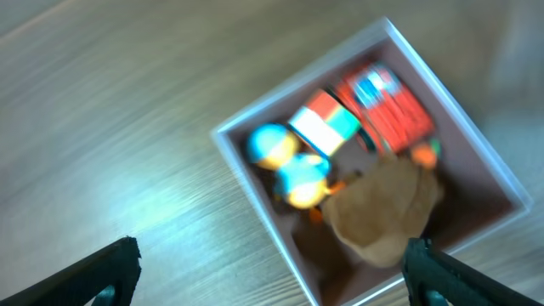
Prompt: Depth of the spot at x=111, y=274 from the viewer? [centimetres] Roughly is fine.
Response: 8

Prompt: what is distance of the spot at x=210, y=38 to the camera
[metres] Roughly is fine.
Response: 0.38

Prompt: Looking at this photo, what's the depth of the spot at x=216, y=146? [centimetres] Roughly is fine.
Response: 36

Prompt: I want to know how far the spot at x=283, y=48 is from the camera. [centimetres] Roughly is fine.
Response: 36

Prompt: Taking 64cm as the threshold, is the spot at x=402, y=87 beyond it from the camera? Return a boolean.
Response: False

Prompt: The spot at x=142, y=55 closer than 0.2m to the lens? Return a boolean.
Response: False

